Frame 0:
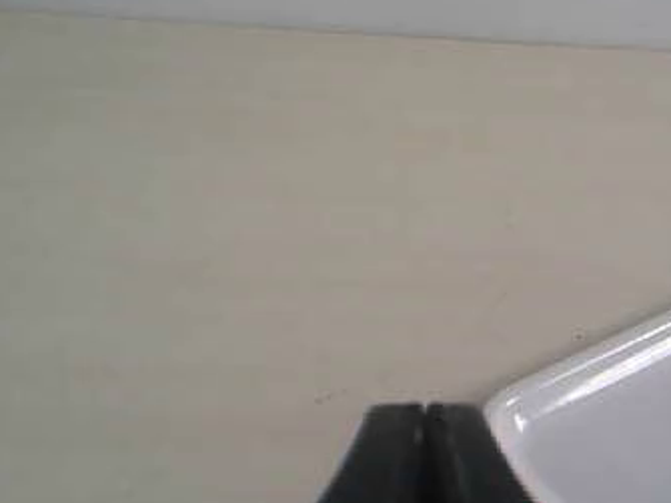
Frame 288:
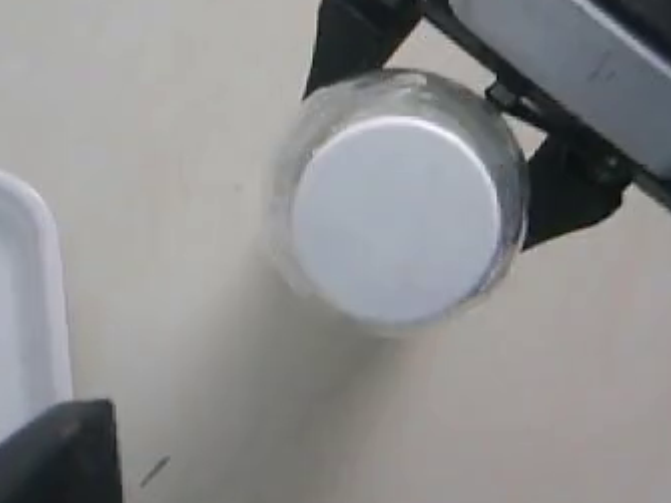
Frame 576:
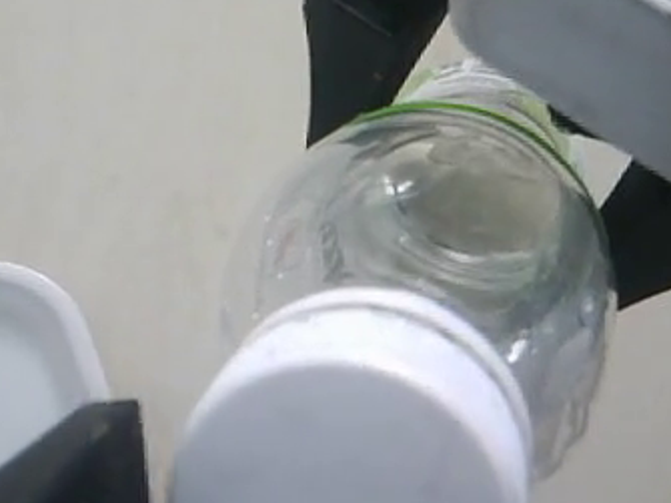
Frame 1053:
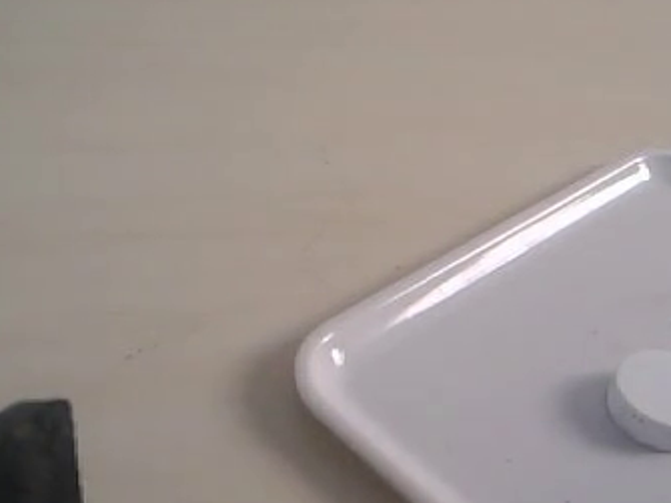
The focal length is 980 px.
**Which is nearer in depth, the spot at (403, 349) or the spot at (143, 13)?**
the spot at (403, 349)

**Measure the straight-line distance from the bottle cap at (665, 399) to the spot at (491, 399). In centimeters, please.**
6.3 cm

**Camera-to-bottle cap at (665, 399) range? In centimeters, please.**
35.0 cm

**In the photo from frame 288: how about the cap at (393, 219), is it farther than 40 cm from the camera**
no

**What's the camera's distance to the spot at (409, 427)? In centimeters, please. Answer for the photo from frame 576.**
10.1 cm

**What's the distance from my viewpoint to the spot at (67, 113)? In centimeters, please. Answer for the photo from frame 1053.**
52.1 cm

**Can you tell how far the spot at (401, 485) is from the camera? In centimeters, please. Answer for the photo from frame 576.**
10.2 cm

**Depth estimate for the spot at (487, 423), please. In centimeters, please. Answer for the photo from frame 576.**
10.2 cm

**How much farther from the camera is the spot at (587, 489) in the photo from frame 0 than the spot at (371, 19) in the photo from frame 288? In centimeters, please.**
6.0 cm

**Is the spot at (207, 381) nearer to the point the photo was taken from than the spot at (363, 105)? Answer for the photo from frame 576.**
no

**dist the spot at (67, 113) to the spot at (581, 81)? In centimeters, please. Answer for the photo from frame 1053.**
29.1 cm

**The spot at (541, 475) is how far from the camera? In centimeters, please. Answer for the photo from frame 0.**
35.8 cm

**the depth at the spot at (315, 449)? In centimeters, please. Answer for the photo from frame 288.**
39.6 cm

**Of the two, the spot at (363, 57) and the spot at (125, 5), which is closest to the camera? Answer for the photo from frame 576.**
the spot at (363, 57)

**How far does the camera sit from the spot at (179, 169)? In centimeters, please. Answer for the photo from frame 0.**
52.9 cm

